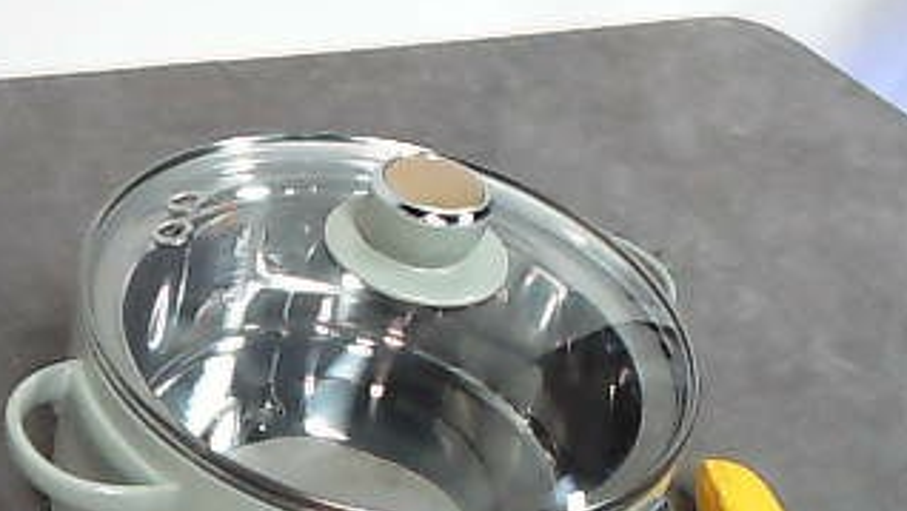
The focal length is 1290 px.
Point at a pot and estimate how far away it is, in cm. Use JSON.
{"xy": [375, 401], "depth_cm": 59.2}
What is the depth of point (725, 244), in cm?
85.5
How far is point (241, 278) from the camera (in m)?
0.54
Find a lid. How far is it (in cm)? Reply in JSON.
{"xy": [489, 386], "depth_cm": 58.6}
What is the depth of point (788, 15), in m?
1.24
